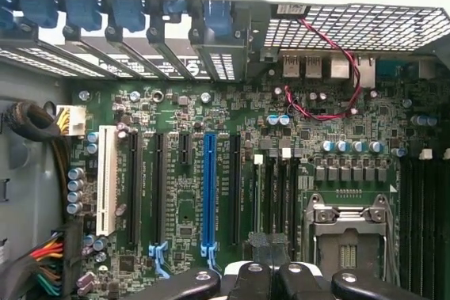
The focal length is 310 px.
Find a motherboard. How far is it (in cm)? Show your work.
Pixel: (188, 169)
Endpoints: (72, 196), (401, 173)
Apparent size = √((401 - 72)² + (196 - 173)²) = 330 px
Real size ≈ 27.3 cm
Distance from the camera = focal length · real size / apparent size = 310 · 27.3 / 330 = 25.6 cm
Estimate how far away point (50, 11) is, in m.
0.14
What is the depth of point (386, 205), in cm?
26.4
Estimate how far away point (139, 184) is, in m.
0.25
